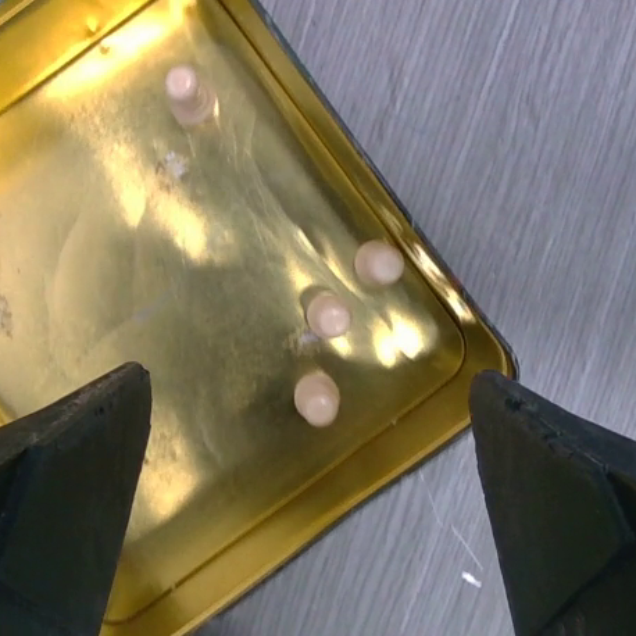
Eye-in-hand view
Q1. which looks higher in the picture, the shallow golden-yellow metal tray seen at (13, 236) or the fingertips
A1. In the picture, the shallow golden-yellow metal tray seen at (13, 236) appears higher than the fingertips.

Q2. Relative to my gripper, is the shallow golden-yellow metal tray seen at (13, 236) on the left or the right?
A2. Hmm, left.

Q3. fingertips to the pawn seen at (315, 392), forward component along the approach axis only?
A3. About 2.5 cm along the axis.

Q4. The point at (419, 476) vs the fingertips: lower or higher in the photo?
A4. The point at (419, 476) is lower in the photo.

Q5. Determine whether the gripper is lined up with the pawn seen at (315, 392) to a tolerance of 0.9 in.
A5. No

